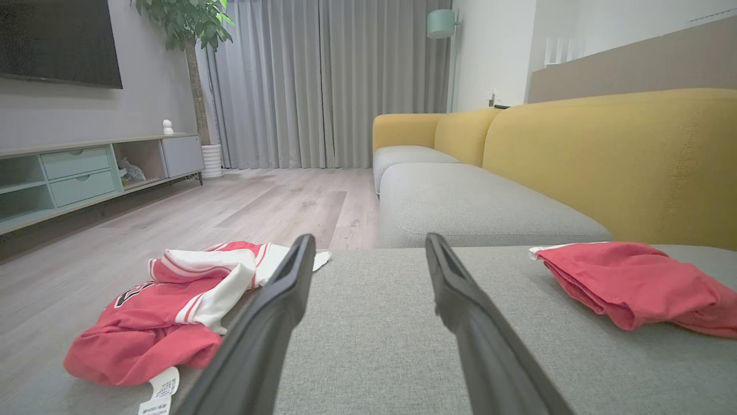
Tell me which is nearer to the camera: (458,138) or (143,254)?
(143,254)

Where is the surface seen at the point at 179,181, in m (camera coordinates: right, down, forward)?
(-2.025, -0.406, 2.971)

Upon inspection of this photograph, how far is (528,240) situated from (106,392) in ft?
2.434

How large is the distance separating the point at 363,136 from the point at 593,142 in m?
3.082

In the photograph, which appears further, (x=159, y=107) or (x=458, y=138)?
(x=159, y=107)

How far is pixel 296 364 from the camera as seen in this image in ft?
0.829

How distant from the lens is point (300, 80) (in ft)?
11.393

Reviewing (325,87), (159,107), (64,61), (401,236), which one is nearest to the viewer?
(401,236)

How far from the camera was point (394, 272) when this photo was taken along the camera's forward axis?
40.4cm

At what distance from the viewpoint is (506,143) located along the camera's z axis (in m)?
1.387

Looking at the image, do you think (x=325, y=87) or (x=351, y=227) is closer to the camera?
(x=351, y=227)

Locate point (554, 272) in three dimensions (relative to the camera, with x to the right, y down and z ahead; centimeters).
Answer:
(22.1, 6.3, 33.1)

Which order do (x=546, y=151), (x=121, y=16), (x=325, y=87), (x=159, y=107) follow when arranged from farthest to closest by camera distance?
(x=325, y=87) > (x=159, y=107) > (x=121, y=16) > (x=546, y=151)

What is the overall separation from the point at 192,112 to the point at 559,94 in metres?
3.444

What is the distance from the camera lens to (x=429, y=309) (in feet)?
1.041

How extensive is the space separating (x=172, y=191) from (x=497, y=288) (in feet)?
9.803

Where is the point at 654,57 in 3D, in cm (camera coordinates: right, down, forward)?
(99.7, -56.6, 91.8)

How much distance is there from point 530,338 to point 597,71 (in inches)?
57.75

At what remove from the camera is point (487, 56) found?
2309mm

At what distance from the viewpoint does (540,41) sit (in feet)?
5.386

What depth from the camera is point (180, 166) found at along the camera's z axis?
242.4 centimetres

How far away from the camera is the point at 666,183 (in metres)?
0.620

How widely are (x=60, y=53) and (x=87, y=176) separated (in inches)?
32.11
